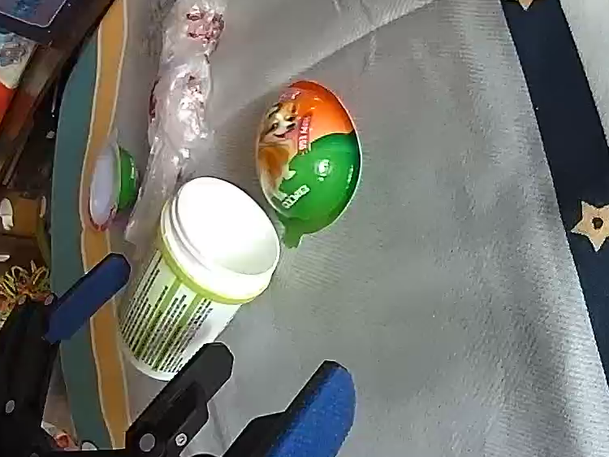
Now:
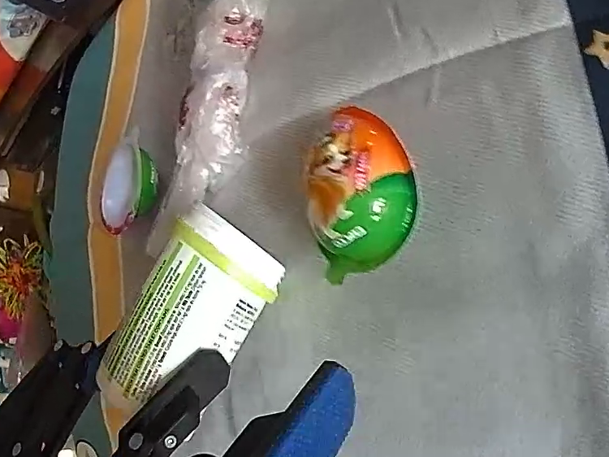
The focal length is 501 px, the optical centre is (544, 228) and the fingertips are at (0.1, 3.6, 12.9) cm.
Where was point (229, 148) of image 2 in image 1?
[195, 133]
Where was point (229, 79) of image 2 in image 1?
[191, 69]
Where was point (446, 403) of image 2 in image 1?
[394, 354]
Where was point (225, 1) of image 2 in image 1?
[186, 0]
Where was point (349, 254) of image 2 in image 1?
[298, 214]
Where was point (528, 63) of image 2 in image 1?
[454, 17]
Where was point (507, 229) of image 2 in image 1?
[441, 175]
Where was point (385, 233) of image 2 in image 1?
[330, 191]
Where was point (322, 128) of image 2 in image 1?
[272, 102]
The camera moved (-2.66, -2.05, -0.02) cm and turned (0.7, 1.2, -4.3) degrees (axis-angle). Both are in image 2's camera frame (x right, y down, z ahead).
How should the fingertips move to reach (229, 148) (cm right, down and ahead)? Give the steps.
In image 1: (195, 133)
Lens distortion: too large to triangulate
Estimated depth ≈ 20.4 cm
Right of the camera ≈ -15.1 cm
Down from the camera ≈ -3.8 cm
Offset = (right, down, depth) − fingertips = (-15.1, -3.8, 20.4) − (0.1, 3.6, 12.9) = (-15.2, -7.4, 7.5) cm
Between the fingers? no
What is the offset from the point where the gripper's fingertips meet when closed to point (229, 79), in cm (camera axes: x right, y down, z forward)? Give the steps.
In image 1: (191, 69)
Lens distortion: too large to triangulate
Estimated depth ≈ 19.5 cm
Right of the camera ≈ -14.9 cm
Down from the camera ≈ -7.0 cm
Offset = (right, down, depth) − fingertips = (-14.9, -7.0, 19.5) − (0.1, 3.6, 12.9) = (-15.0, -10.6, 6.6) cm
Between the fingers? no
